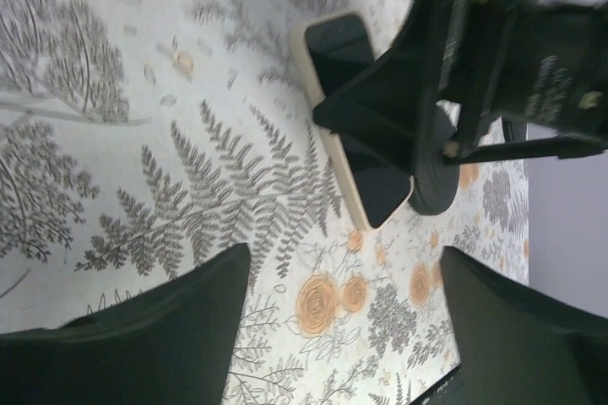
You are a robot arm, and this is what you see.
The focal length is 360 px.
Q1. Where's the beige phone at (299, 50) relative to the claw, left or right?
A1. left

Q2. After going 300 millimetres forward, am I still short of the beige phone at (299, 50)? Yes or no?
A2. no

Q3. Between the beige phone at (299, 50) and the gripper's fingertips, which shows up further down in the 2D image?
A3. the gripper's fingertips

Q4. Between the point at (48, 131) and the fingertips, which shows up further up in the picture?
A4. the point at (48, 131)

